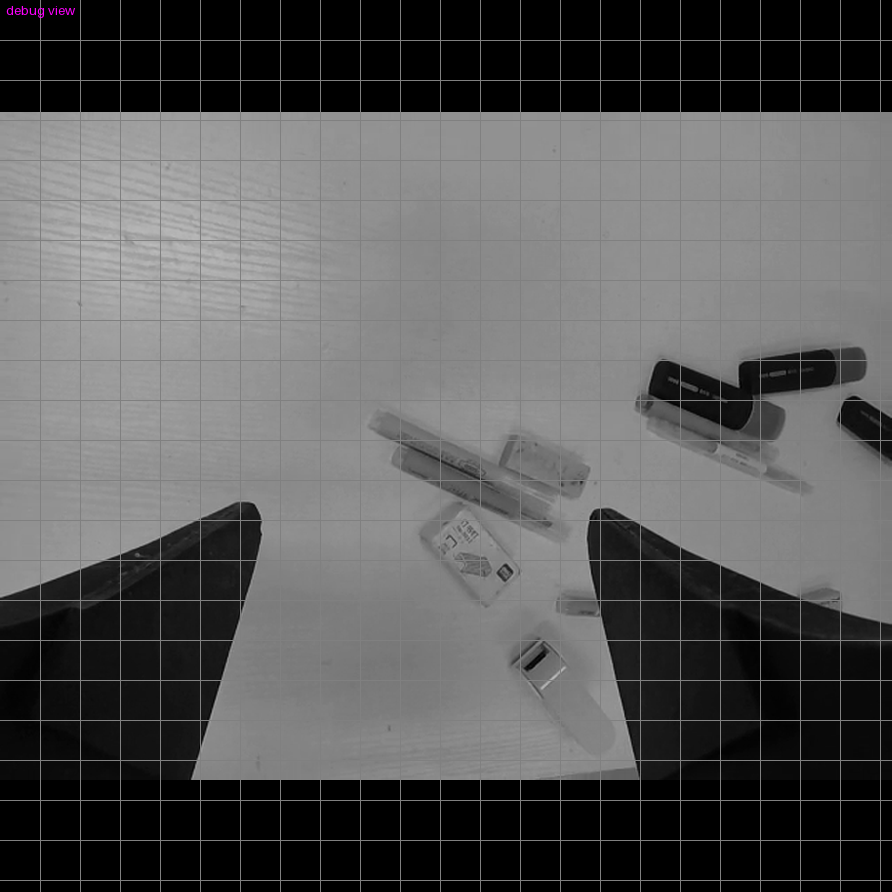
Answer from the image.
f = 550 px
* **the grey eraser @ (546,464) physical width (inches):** 0.9
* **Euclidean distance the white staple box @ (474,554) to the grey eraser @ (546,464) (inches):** 2.6
